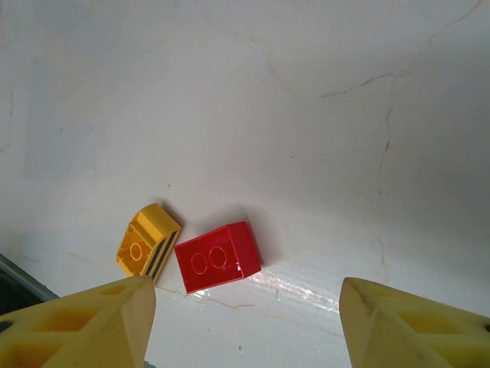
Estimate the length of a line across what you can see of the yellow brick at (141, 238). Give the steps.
True size ≈ 3.7 cm
Edges: (125, 231), (170, 252)
Size in the image = √((170 - 125)² + (252 - 231)²) = 50 px
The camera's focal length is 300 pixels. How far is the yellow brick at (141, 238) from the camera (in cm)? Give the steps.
Depth = focal length · true size / size in the image = 300 · 3.7 / 50 = 22.2 cm
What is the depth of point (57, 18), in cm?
33.0
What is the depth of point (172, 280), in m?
0.23
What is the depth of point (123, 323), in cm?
7.2
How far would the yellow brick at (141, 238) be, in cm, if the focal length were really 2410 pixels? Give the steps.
Depth = focal length · true size / size in the image = 2410 · 3.7 / 50 = 178.3 cm
